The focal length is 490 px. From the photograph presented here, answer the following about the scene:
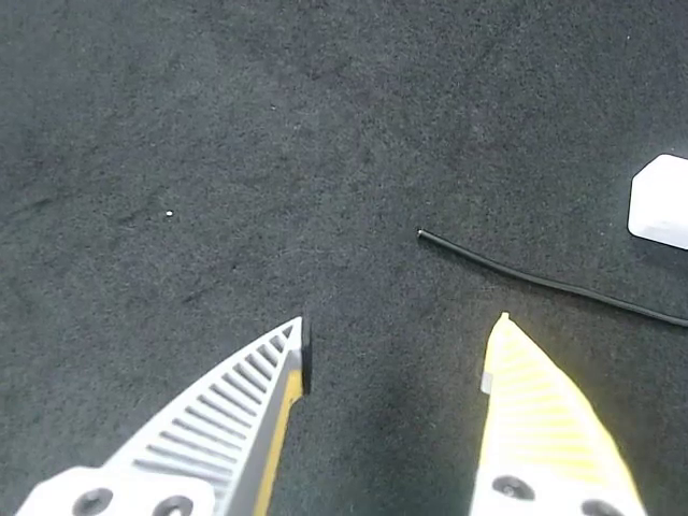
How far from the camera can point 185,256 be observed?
183mm

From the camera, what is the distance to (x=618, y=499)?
6.9 centimetres

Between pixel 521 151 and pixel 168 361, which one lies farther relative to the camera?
pixel 521 151

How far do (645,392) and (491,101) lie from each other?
0.431 ft

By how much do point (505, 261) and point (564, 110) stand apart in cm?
8.0

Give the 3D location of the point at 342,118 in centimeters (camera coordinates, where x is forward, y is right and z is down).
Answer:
(20.8, 0.4, -5.7)

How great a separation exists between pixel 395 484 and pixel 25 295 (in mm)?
144

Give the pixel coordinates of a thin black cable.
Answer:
(538,282)

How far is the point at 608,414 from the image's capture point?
17.5 centimetres

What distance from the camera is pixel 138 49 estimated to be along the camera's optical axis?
211mm

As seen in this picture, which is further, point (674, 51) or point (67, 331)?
point (674, 51)

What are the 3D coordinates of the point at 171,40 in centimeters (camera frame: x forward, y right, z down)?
(21.4, -7.0, -9.3)

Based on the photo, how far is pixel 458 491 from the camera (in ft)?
0.535

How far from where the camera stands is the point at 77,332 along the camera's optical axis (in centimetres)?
17.1

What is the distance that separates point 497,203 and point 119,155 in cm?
15.2

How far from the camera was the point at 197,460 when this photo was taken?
0.081m

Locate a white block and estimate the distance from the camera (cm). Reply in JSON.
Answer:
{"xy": [661, 200], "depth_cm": 19.2}

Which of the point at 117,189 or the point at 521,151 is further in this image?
the point at 521,151

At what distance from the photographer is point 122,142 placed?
0.196 m
